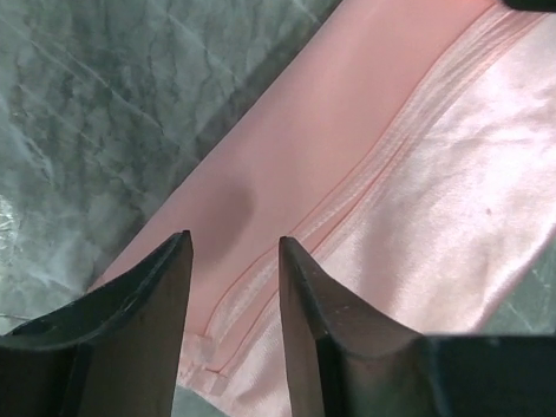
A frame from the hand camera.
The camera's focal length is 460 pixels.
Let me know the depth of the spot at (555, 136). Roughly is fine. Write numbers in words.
twenty-five centimetres

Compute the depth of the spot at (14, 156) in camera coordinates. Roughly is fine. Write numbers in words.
sixteen centimetres

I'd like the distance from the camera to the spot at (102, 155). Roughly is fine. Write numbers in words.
seventeen centimetres

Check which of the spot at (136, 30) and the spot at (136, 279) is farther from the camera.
the spot at (136, 30)

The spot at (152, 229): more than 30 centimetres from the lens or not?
no

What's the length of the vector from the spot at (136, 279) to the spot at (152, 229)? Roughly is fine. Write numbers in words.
eight centimetres

